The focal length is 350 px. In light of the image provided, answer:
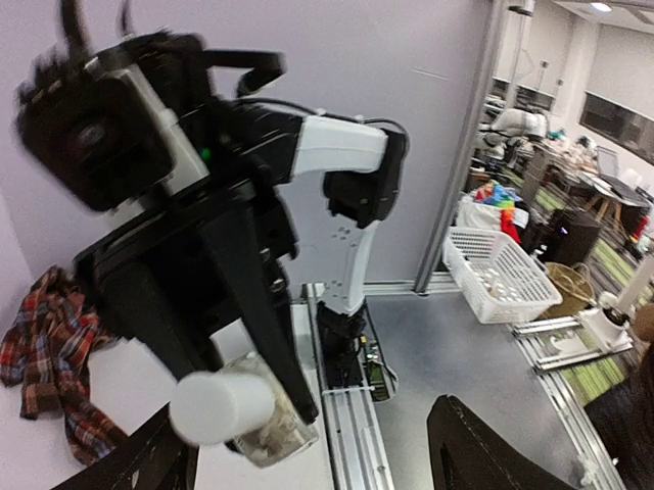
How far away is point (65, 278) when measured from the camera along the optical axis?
0.655m

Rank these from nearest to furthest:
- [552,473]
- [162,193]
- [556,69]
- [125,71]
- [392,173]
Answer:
1. [125,71]
2. [162,193]
3. [392,173]
4. [552,473]
5. [556,69]

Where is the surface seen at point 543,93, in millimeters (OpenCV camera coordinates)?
(3346, -2168, 4130)

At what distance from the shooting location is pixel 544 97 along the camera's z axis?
13.650 feet

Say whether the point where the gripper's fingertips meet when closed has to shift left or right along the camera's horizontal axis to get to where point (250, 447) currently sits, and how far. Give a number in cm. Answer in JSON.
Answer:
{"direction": "left", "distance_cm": 2.0}

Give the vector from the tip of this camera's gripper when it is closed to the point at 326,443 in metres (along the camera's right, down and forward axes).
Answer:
(0.013, 0.302, 0.437)

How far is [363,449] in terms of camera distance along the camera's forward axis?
20.31 inches

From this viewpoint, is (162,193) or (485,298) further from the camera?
(485,298)

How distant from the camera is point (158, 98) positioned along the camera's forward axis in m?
0.162

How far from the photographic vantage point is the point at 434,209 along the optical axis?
0.760 meters

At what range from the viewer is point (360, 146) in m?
0.360

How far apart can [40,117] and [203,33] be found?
54.9 cm

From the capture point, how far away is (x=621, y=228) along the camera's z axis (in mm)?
3047

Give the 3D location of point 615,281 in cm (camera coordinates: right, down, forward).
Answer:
(275.2, 39.2, 239.0)

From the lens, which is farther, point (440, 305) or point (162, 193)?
point (440, 305)

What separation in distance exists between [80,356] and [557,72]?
19.502 ft

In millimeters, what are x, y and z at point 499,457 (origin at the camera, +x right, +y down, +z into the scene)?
(38, 47, 57)

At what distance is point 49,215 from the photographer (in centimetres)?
63.9

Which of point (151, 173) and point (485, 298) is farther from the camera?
point (485, 298)

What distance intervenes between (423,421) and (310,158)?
0.535 meters

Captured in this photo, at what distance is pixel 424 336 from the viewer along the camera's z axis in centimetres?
75.7

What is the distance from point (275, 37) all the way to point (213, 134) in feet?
1.346

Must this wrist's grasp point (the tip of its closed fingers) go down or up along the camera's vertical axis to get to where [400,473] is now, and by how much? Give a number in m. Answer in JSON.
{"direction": "down", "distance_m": 0.341}

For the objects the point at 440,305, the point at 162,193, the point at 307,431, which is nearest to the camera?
the point at 307,431

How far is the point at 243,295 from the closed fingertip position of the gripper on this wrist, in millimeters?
47

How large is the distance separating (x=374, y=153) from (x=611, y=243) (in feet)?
13.716

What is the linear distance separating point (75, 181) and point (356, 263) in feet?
1.544
